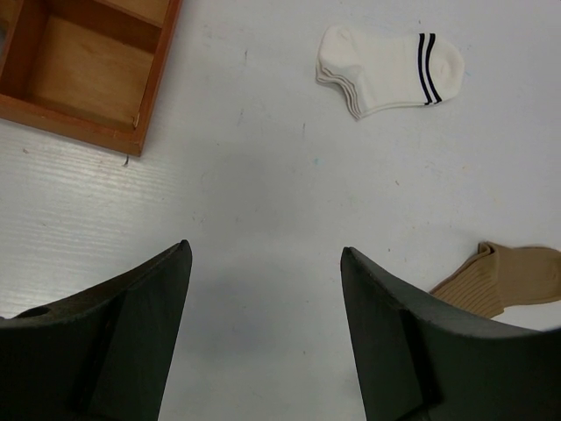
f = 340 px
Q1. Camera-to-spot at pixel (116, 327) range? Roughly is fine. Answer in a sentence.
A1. From the viewpoint of this photo, the spot at pixel (116, 327) is 8 cm away.

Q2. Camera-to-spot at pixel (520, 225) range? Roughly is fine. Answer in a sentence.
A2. From the viewpoint of this photo, the spot at pixel (520, 225) is 46 cm away.

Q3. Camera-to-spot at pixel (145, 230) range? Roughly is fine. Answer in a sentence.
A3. From the viewpoint of this photo, the spot at pixel (145, 230) is 28 cm away.

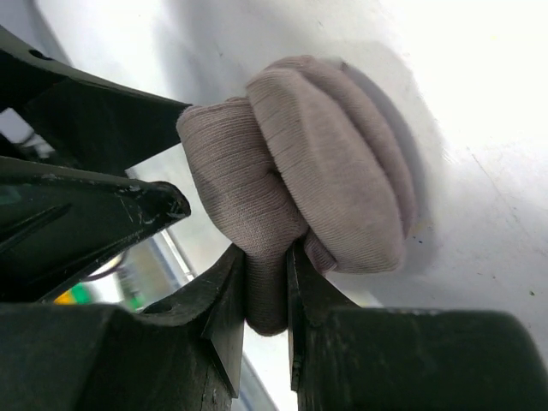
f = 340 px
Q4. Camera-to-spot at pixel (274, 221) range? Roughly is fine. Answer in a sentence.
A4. From the viewpoint of this photo, the spot at pixel (274, 221) is 12 cm away.

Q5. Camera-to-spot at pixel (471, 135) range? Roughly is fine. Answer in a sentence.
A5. From the viewpoint of this photo, the spot at pixel (471, 135) is 8 cm away.

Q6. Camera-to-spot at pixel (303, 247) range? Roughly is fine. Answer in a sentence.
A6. From the viewpoint of this photo, the spot at pixel (303, 247) is 12 cm away.

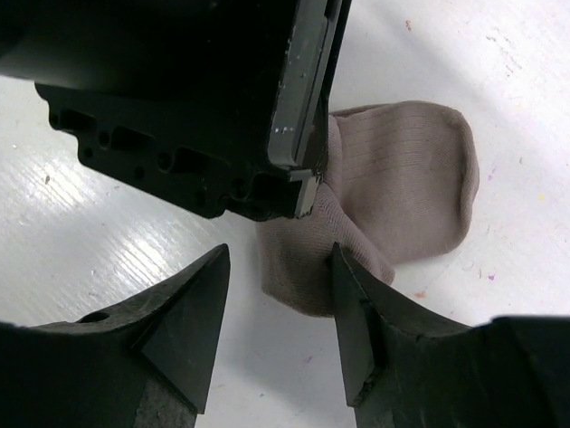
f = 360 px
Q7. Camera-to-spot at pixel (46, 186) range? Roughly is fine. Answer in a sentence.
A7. From the viewpoint of this photo, the spot at pixel (46, 186) is 18 cm away.

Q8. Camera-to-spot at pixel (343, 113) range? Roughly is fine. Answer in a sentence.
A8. From the viewpoint of this photo, the spot at pixel (343, 113) is 19 cm away.

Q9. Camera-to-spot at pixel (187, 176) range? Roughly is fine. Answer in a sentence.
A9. From the viewpoint of this photo, the spot at pixel (187, 176) is 8 cm away.

